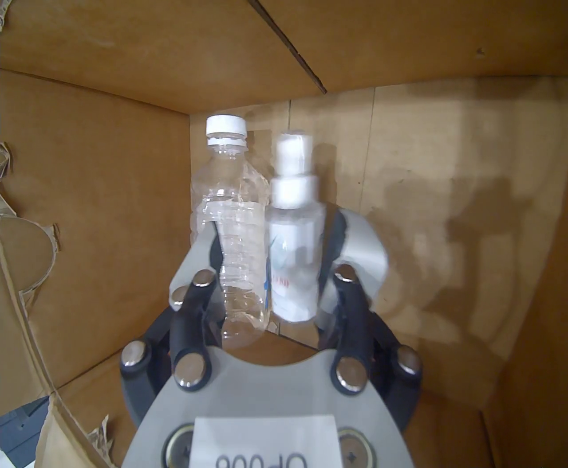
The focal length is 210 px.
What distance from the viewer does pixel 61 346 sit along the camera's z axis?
0.506 feet

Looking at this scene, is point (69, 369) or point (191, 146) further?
point (191, 146)

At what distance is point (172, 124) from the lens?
0.209 meters

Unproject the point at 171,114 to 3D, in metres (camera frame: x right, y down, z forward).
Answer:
(-0.101, -0.113, 0.207)

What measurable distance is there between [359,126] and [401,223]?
7.7 cm

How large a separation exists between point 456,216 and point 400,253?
4.3 centimetres

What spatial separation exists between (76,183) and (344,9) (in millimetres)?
195

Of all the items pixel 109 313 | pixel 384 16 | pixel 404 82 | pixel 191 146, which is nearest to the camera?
pixel 384 16

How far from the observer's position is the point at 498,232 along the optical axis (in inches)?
4.86

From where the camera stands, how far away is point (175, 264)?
0.777ft

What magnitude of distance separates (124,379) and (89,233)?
5.74 inches

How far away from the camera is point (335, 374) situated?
0.059m

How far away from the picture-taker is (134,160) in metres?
0.183

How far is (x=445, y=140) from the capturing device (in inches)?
5.07

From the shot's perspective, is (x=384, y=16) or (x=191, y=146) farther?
(x=191, y=146)

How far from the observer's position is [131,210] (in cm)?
18.7

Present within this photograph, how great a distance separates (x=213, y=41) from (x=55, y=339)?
22.9 cm

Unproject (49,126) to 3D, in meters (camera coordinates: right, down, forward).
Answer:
(-0.148, -0.067, 0.130)

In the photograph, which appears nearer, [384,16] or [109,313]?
[384,16]

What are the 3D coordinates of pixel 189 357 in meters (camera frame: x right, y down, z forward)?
(-0.024, 0.037, 0.060)

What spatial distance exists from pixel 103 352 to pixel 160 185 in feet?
0.524

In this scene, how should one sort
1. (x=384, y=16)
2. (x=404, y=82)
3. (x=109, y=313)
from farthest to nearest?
(x=109, y=313) → (x=404, y=82) → (x=384, y=16)

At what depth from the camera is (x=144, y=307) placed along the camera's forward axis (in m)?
0.213
